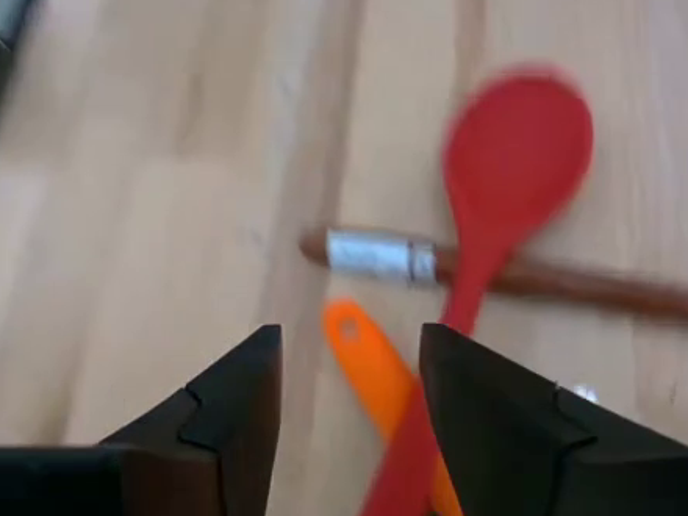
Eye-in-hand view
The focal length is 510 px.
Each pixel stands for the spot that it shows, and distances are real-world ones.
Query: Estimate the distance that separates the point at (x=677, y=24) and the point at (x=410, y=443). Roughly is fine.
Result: about 17 cm
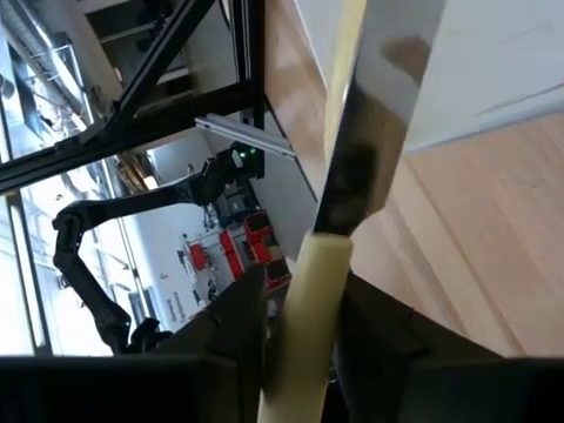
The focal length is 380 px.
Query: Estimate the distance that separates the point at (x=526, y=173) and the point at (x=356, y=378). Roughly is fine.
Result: about 14 cm
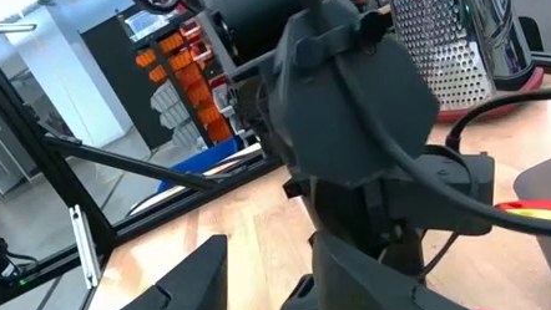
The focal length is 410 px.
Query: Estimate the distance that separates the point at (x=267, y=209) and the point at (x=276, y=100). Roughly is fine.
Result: about 42 cm
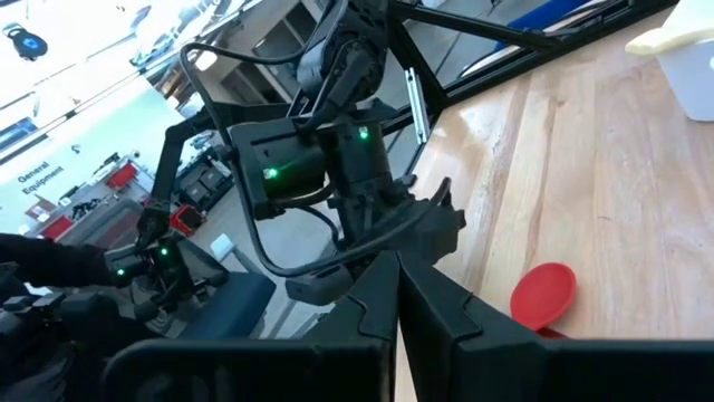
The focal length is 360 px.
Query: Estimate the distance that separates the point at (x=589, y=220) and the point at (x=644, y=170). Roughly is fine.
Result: about 7 cm
